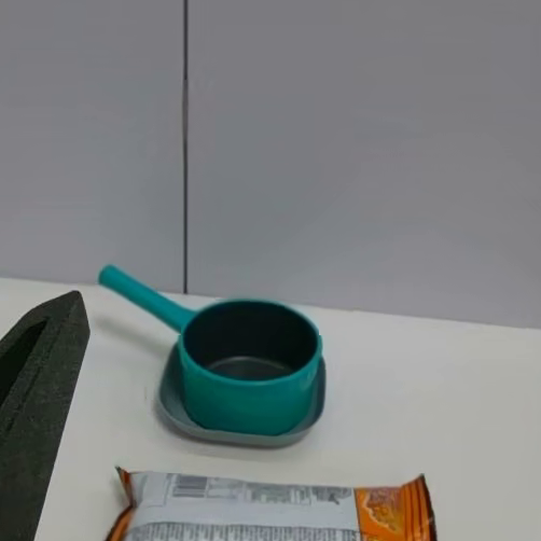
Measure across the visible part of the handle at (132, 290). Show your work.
Actual size ≈ 8.4 cm
Edges: (100, 272), (187, 322)
Size in pixels = √((187 − 100)² + (322 − 272)²) = 100 px
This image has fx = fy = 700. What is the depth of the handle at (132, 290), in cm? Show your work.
Distance from the camera = focal length × actual size ÷ size in pixels = 700 × 8.4 ÷ 100 = 58.8 cm
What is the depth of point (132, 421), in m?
0.559
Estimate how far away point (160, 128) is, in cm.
59.4
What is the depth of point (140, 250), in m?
0.673
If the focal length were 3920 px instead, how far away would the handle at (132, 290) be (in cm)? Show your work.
Distance from the camera = focal length × actual size ÷ size in pixels = 3920 × 8.4 ÷ 100 = 329.3 cm
